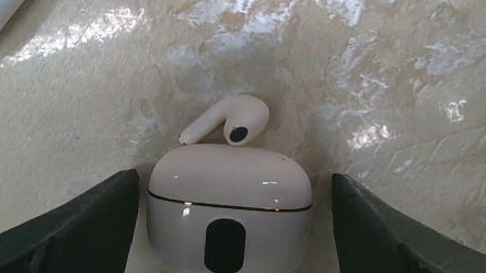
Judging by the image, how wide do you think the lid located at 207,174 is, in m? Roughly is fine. 0.02 meters
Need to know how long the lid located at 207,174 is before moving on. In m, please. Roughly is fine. About 0.05 meters.
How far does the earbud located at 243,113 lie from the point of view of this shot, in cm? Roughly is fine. Depth: 13 centimeters.
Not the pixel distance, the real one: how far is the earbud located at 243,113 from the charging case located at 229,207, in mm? Around 29 millimeters, point to point.
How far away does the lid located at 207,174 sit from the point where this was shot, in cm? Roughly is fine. It's 13 centimeters away.
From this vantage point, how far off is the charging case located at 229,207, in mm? The charging case located at 229,207 sits about 129 millimeters away.
